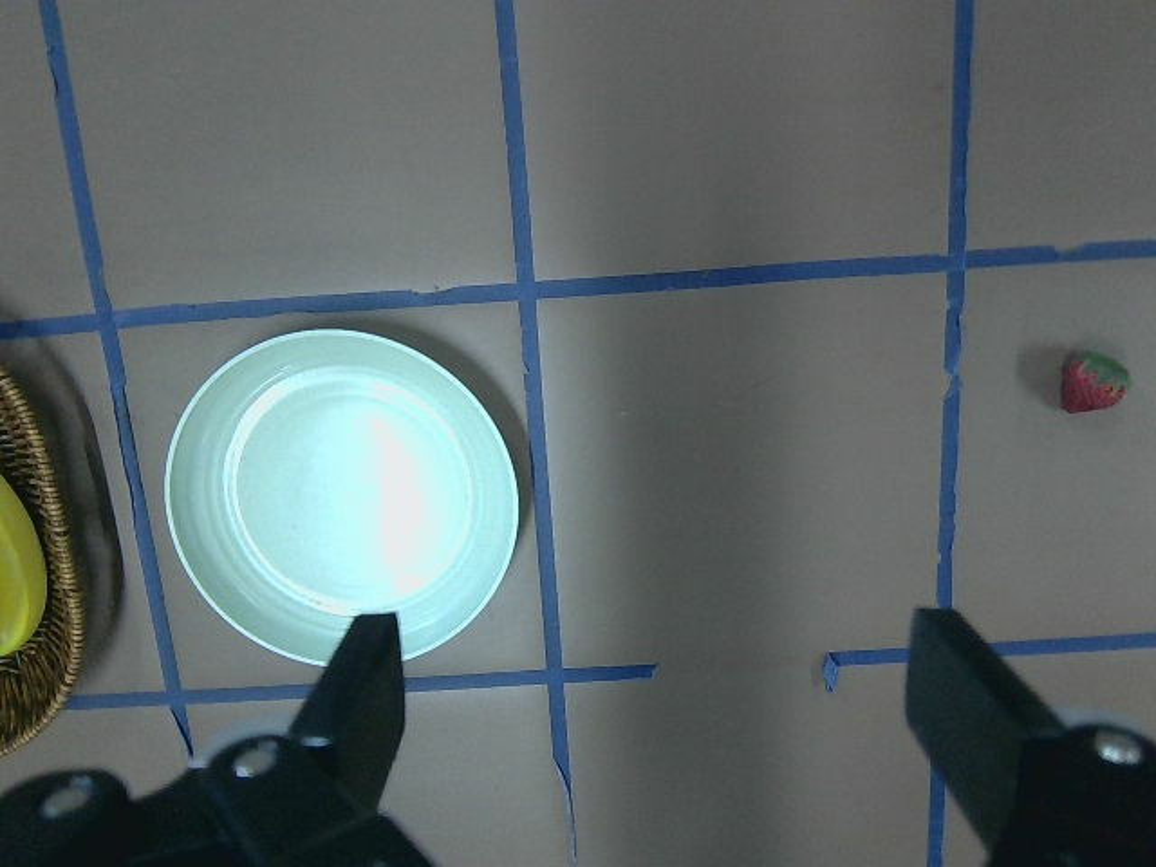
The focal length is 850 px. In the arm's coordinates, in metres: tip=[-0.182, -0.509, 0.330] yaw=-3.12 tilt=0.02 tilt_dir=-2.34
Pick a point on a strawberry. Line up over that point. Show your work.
Strawberry: pixel (1097, 380)
Going straight down, the gripper lands at: (618, 388)
Error right in the picture ≈ 0.257 m
Error up in the picture ≈ 0.002 m
Picture right, in the arm's axes = (cos(yaw), sin(yaw)) = (cos(-3.12), sin(-3.12)) = (-1.000, -0.022)
Picture up, in the arm's axes = (-sin(yaw), cos(yaw)) = (0.022, -1.000)
Move = error right · picture right + error up · picture up = 0.257 · (-1.000, -0.022) + 0.002 · (0.022, -1.000) = (-0.257, -0.008) m
Target = tip + move = (-0.182, -0.509) + (-0.257, -0.008) = (-0.439, -0.517) m
Distance to move = √((-0.257)² + (-0.008)²) = 0.257 m
Lined up to begin with (within 0.02 m)? 0.257 ≥ 0.02, so no
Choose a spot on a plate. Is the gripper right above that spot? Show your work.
Plate: pixel (338, 474)
Going straight down, the gripper lands at: (618, 388)
Error right in the picture ≈ -0.162 m
Error up in the picture ≈ -0.046 m
Picture right, in the arm's axes = (cos(yaw), sin(yaw)) = (cos(-3.12), sin(-3.12)) = (-1.000, -0.022)
Picture up, in the arm's axes = (-sin(yaw), cos(yaw)) = (0.022, -1.000)
Move = error right · picture right + error up · picture up = -0.162 · (-1.000, -0.022) + (-0.046) · (0.022, -1.000) = (0.161, 0.050) m
Target = tip + move = (-0.182, -0.509) + (0.161, 0.050) = (-0.021, -0.459) m
Distance to move = √(0.161² + 0.050²) = 0.169 m
Lined up (within 0.02 m)? 0.169 ≥ 0.02, so no
